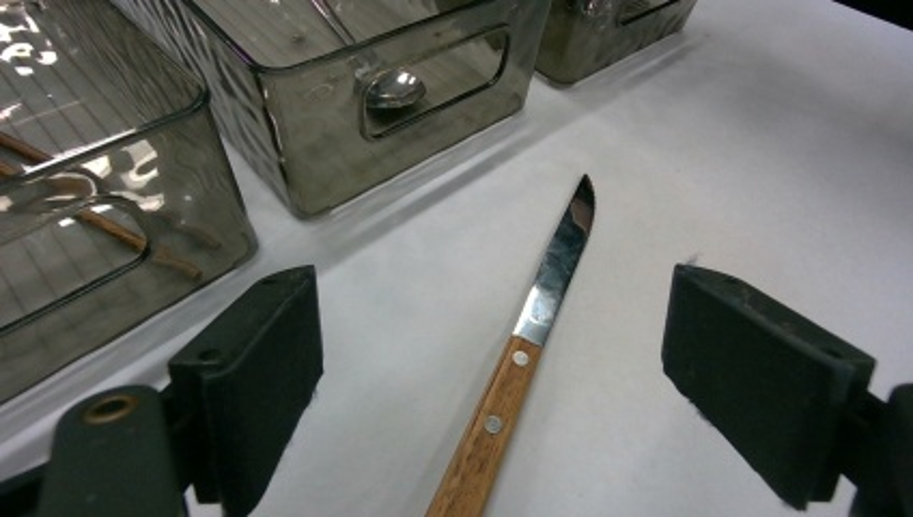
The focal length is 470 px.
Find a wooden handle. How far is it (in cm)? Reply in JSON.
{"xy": [468, 481], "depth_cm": 14.4}
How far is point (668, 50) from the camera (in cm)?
33.5
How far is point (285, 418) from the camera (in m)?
0.08
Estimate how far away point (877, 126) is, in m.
0.30
